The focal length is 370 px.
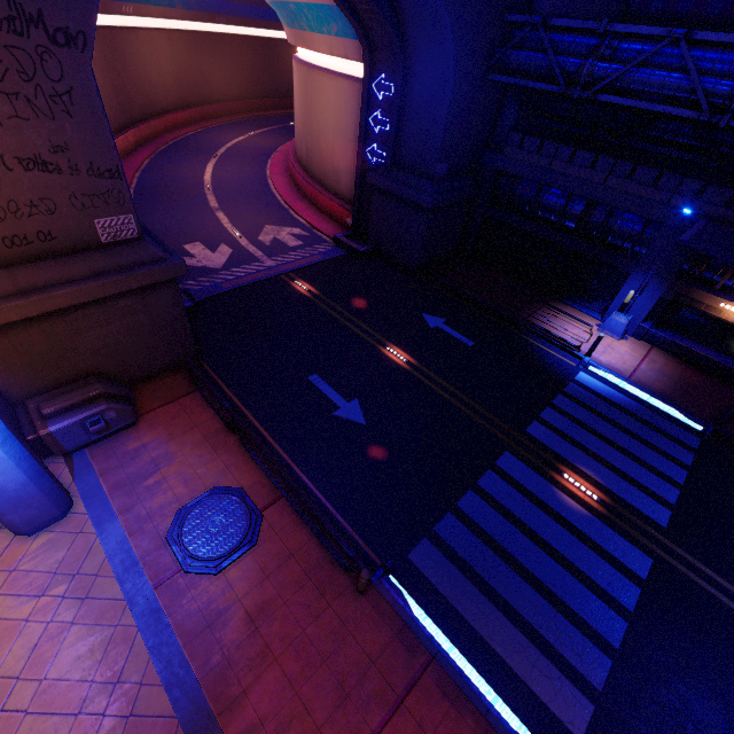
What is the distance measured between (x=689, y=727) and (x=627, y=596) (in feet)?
7.66

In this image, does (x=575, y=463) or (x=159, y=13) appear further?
(x=159, y=13)

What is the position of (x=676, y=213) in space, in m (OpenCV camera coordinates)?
(12.42, -6.15, 14.74)

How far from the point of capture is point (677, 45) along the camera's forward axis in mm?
12914

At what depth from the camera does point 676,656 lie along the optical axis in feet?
27.3

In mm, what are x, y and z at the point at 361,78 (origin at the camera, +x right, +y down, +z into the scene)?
(-272, -15215, 19359)

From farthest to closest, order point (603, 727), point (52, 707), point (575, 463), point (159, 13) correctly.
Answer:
point (159, 13) > point (575, 463) > point (603, 727) > point (52, 707)

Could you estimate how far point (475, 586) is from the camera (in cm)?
897

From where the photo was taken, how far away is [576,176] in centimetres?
1669

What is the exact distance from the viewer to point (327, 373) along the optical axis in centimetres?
1391

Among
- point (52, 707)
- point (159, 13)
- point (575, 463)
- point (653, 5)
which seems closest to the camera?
point (52, 707)

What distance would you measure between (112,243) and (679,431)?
19.7m

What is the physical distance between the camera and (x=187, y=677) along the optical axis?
23.1 feet

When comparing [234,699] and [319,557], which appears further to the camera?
[319,557]

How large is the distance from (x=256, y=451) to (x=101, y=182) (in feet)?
25.6

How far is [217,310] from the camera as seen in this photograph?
16.1 m

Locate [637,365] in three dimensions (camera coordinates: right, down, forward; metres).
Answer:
(11.84, -0.08, 16.09)

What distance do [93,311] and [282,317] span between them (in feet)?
23.7

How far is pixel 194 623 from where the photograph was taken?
768cm

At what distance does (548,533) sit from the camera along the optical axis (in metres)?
10.2

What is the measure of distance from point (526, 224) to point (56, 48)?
18686 millimetres

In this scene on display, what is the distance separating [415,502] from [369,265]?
1410 centimetres

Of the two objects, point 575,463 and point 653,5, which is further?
point 653,5
